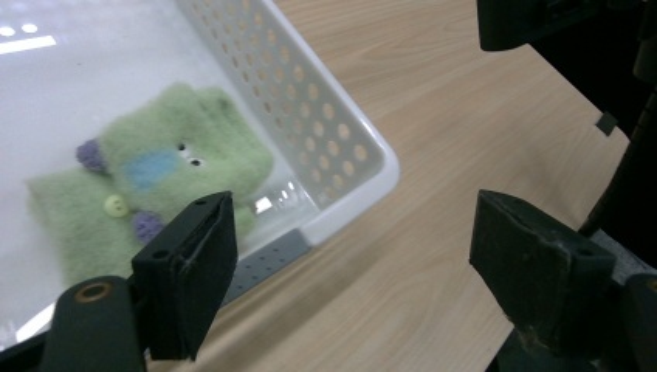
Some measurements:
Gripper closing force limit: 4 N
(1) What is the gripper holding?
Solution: The gripper doesn't appear to be holding anything.
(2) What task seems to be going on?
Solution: Possibly moving a soft item into or out of a container.
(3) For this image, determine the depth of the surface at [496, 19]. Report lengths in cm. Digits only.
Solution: 12.8
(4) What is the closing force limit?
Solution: The closing force limit is 4 N.
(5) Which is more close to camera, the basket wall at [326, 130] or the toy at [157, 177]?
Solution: toy
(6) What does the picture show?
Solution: A robot gripper is over a wood-grain surface beside a white plastic basket with a fuzzy green item with eyes and purple parts inside.
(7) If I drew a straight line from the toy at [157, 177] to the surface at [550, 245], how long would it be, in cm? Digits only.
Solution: 15.7
